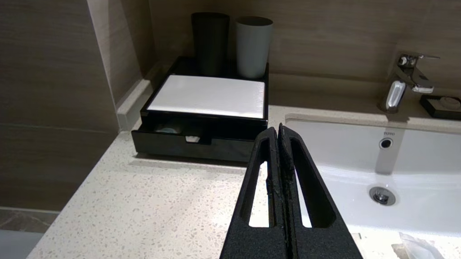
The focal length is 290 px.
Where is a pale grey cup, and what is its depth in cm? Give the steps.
Location: (250, 62)
Edges: (254, 16), (254, 78)
Size in the image = 78 − 16 = 62 px
Physical size ≈ 12.5 cm
Depth = focal length × physical size / size in the image = 290 × 12.5 / 62 = 58.5 cm
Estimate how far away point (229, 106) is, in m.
0.51
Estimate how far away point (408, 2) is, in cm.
58.9
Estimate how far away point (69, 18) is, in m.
0.42
